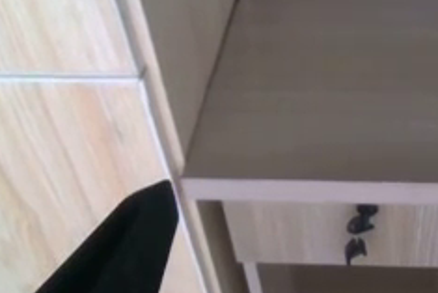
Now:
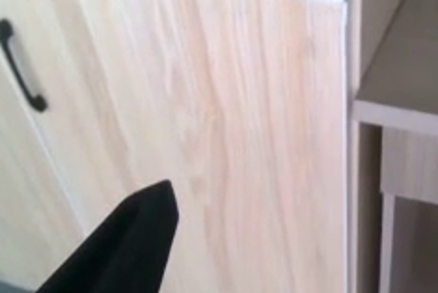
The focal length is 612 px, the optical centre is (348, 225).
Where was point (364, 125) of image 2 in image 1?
[201, 203]
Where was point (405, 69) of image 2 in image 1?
[235, 132]
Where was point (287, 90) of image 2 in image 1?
[103, 180]
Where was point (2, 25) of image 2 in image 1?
out of view
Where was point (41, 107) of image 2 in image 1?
out of view
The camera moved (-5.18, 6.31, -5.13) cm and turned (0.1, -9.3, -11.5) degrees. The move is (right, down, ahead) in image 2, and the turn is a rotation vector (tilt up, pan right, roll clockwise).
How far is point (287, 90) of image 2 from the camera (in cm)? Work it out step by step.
In image 1: (103, 180)
Lens distortion: small
Corrected for the turn = (103, 180) rotated by (-0.1, 9.3, 11.5) degrees = (224, 147)
Parallax in x = 224 - 287 = -63 px
Pixels from centre = 224 - 348 = -124 px
Depth = (focal length · move right - pixels from centre · move ahead) / parallax = (612 · (-5.18) - (-124) · (-5.13)) / (-63) = (-3170.16 - 636.12) / (-63) = -3806.28 / (-63) = 60.4 cm
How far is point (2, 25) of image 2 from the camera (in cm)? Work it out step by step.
In image 1: out of view, so can't triangulate
Depth by eye ≈ 62.9 cm
